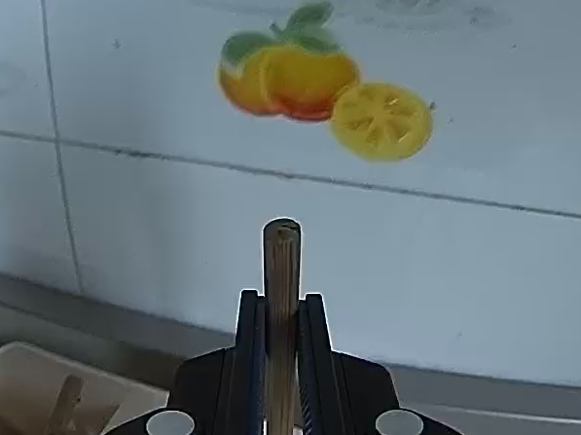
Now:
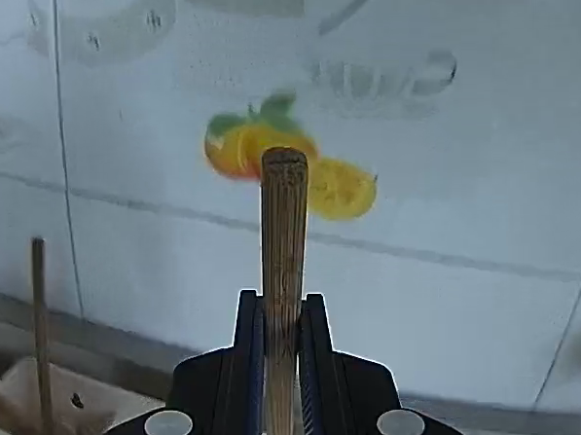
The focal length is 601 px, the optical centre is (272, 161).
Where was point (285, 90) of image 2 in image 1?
[318, 1]
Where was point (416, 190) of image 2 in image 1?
[481, 121]
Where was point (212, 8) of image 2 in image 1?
out of view
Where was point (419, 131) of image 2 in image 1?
[485, 46]
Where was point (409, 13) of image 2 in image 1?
out of view
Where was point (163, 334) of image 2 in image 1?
[171, 309]
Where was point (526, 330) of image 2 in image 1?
out of view
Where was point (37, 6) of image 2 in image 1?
out of view
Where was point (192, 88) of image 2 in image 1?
[202, 4]
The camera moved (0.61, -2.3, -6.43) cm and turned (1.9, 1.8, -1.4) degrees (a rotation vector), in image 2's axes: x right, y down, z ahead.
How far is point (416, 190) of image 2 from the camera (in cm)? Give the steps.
Same point in image 1: (481, 121)
Lens distortion: too large to triangulate
Estimated depth ≈ 31.9 cm
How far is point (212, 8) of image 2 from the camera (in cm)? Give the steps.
Same point in image 1: out of view, so can't triangulate
Estimated depth ≈ 31.0 cm
